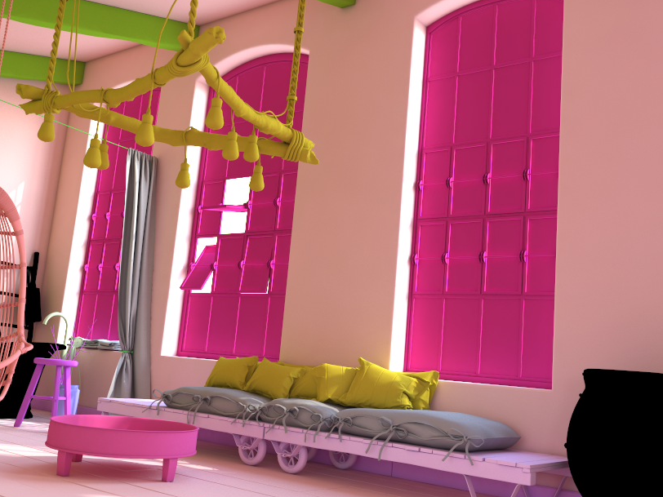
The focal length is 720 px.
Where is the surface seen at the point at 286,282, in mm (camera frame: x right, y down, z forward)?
(-405, 305, 6457)

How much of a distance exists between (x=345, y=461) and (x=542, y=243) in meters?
2.16

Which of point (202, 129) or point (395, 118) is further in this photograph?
point (202, 129)

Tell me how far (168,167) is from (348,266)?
261cm

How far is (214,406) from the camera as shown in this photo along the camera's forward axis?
536cm

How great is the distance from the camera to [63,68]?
852 cm

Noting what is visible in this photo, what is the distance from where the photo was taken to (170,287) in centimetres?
708

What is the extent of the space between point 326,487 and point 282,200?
2.97m

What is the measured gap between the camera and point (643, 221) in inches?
177

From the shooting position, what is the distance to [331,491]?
14.1 ft

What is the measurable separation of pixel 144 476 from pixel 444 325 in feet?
7.87

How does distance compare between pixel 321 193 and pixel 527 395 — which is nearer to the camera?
pixel 527 395

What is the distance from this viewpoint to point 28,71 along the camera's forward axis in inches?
322

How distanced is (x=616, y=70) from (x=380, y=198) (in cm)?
193

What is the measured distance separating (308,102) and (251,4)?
1314mm

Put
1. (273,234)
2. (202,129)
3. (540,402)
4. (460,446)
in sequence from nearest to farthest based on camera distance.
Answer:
(460,446), (540,402), (273,234), (202,129)

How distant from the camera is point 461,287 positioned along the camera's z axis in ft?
17.7

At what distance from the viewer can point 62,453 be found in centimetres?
402

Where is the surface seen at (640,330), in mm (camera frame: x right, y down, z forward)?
(1864, 497, 4396)

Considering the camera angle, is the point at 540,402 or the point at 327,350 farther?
the point at 327,350

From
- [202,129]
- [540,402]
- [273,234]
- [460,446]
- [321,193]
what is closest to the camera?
[460,446]

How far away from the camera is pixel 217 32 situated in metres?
3.61

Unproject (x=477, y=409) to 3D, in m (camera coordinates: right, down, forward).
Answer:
(0.99, 1.09, 4.93)
